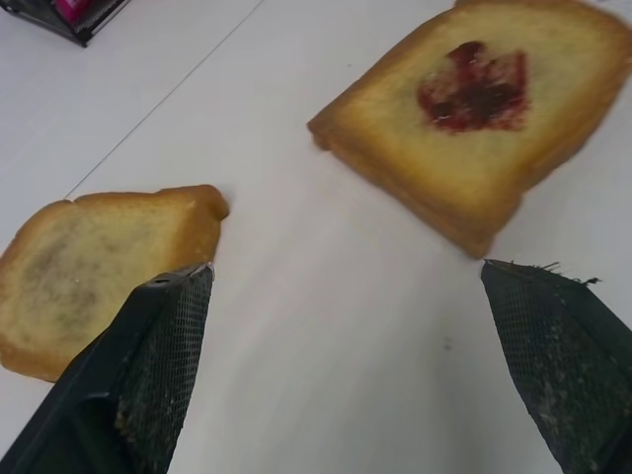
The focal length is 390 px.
<question>Would pixel (464, 451) be more than 23 cm from the camera in this shot?</question>
<answer>No</answer>
<question>Any idea how far pixel (610, 320) is from pixel (240, 219) (cm)?</question>
<answer>17.8 cm</answer>
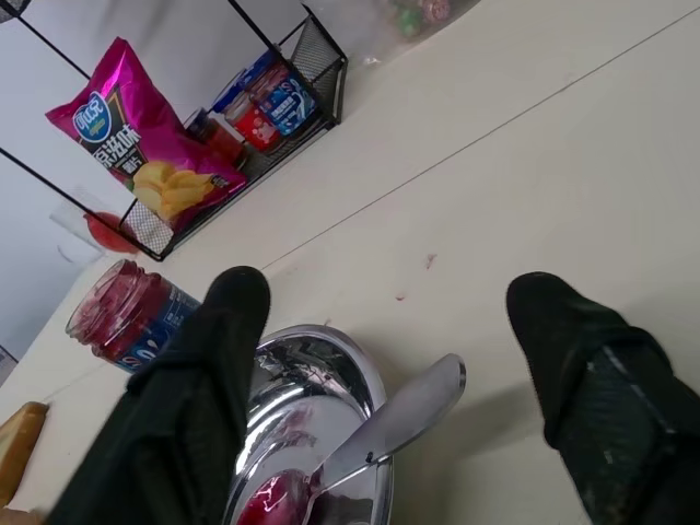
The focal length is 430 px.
<question>Would pixel (444, 210) be more than 53 cm from the camera in this shot?</question>
<answer>No</answer>
<question>Any idea how far pixel (101, 77) is from pixel (504, 72) (cm)?</question>
<answer>40.5 cm</answer>
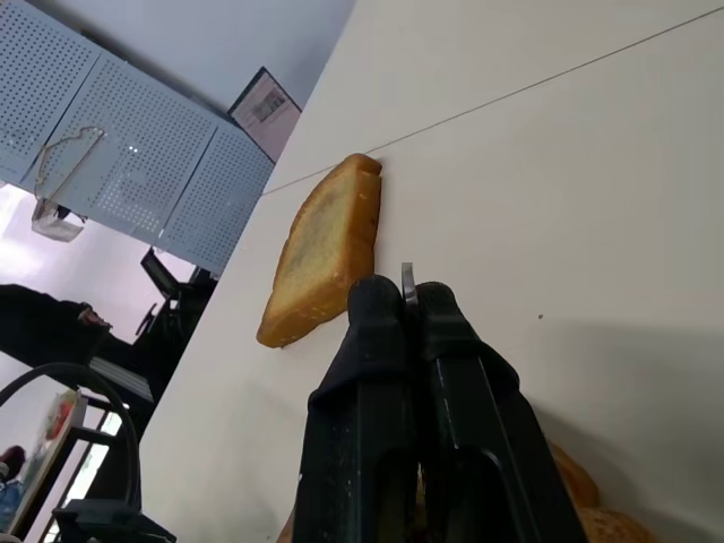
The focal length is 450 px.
<question>Would pixel (487, 182) be more than 30 cm from the camera in this shot?</question>
<answer>No</answer>
<question>Any idea how far pixel (172, 213) is from pixel (91, 147) (cm)?</question>
<answer>29.9 cm</answer>
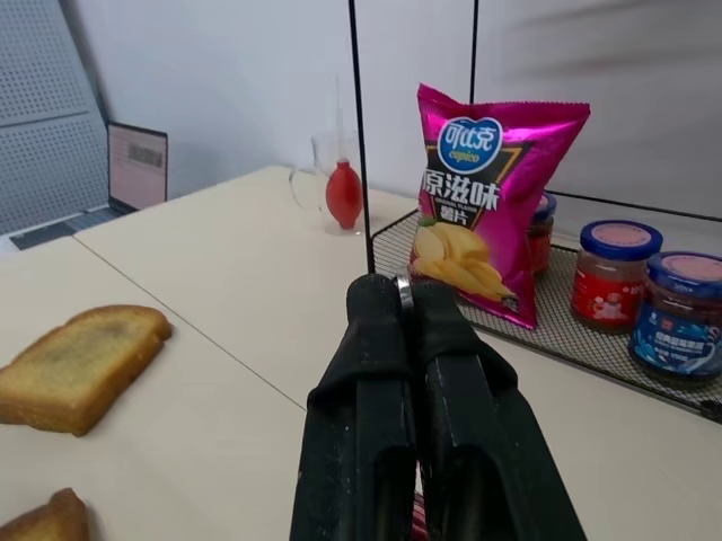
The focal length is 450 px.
<question>Would pixel (267, 485) be more than 10 cm from the camera in this shot?</question>
<answer>Yes</answer>
<question>Any idea how far pixel (267, 485) is from pixel (84, 132) (cm)?</question>
<answer>152.1 cm</answer>
